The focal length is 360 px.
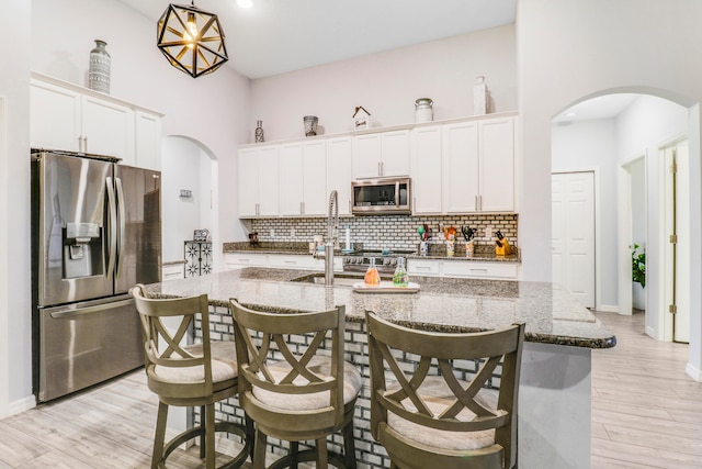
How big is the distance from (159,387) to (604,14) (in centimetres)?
417

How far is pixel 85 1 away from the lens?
3.28 metres

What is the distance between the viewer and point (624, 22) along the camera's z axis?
3029mm

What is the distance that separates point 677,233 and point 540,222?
1845mm

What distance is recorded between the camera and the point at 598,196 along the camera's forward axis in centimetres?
541

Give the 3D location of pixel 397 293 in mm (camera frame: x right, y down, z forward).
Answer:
(228, 290, 1775)

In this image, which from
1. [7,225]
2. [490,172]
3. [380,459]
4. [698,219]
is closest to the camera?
[380,459]

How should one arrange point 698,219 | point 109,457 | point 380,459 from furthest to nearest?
point 698,219 > point 109,457 > point 380,459

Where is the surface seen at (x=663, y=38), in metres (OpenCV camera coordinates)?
(2.54, -1.59, 2.95)

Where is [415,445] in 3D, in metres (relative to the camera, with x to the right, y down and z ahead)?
(0.18, 0.60, 1.04)

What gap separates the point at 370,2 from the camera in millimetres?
3586

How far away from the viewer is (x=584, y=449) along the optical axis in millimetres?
1231

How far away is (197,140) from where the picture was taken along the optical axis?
450 centimetres

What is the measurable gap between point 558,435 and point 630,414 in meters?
1.73

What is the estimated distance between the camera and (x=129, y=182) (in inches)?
122

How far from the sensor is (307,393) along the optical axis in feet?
4.05

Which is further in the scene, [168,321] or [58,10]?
[58,10]

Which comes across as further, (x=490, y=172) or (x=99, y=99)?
(x=490, y=172)

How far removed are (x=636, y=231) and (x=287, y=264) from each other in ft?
16.7

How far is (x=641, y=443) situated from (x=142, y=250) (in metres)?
3.85

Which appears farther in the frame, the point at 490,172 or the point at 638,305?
the point at 638,305

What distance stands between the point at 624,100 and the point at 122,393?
20.8 ft

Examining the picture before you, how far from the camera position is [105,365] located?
2934 mm
